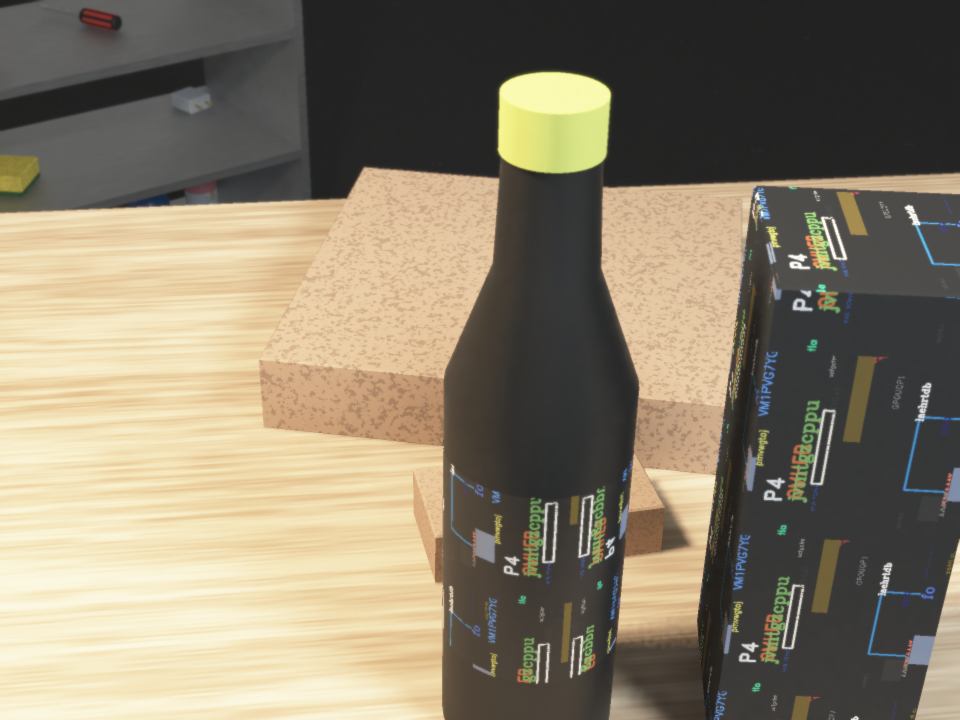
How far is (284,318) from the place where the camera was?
668 millimetres

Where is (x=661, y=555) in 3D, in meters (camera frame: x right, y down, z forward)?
(0.074, 0.080, 0.586)

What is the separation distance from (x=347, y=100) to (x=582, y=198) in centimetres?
240.7

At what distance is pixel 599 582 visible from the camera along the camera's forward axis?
455 millimetres

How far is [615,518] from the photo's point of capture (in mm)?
447

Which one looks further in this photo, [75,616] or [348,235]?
[348,235]

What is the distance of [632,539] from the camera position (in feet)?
1.90

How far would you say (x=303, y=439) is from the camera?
651 millimetres

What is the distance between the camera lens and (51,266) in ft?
2.58

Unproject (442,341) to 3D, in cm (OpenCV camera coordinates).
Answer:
(-1.7, -0.8, 65.3)

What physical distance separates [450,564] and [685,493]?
0.611ft

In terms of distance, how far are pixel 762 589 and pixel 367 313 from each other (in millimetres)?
277

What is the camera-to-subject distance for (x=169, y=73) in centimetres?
284.8

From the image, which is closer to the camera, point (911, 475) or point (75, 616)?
point (911, 475)

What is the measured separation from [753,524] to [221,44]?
1611mm

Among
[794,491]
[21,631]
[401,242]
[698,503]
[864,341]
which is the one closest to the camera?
[864,341]

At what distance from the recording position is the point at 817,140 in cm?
262.0
